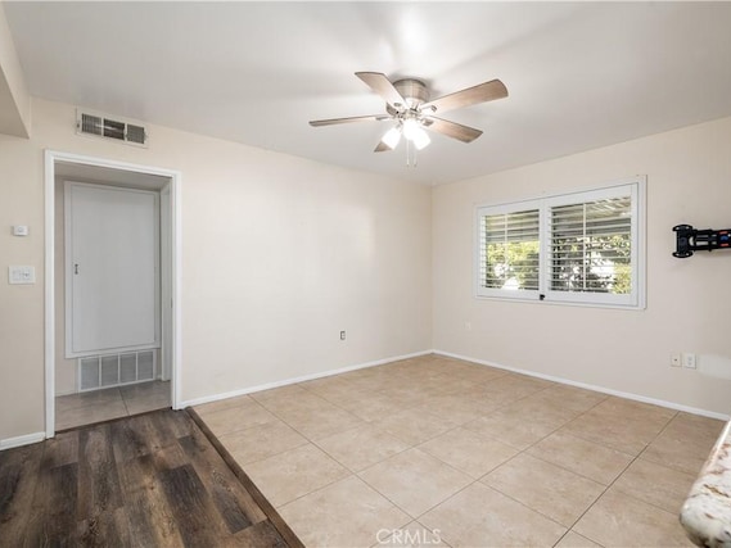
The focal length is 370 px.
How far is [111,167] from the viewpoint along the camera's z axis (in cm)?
310

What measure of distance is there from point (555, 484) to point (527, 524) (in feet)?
1.42

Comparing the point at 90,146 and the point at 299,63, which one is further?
the point at 90,146

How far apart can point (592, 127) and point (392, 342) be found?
3303mm

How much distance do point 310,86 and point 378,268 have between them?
2.67m

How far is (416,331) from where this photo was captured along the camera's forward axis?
5.29 m

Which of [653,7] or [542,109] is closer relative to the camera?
[653,7]

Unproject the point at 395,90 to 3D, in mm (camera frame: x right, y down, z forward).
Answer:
(175, -1062, 2131)

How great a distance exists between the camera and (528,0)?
68.1 inches

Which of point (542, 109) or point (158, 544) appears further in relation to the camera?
point (542, 109)

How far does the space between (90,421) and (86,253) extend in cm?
174

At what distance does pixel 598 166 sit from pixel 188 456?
4.43 m

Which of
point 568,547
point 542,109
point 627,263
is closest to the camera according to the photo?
point 568,547

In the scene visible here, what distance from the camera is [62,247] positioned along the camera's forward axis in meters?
3.82

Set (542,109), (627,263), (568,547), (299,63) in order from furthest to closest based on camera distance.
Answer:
1. (627,263)
2. (542,109)
3. (299,63)
4. (568,547)

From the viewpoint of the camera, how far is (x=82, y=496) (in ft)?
7.12

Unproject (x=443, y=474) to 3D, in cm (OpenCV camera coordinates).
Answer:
(49, 124, 228)

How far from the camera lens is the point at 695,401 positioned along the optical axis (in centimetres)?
310

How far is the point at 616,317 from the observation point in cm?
357

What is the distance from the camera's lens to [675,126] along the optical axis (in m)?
3.10

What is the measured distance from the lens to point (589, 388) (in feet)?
12.3

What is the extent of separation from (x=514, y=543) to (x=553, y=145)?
11.1 feet

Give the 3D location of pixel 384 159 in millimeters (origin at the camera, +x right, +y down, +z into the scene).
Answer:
(226, -1299, 4189)
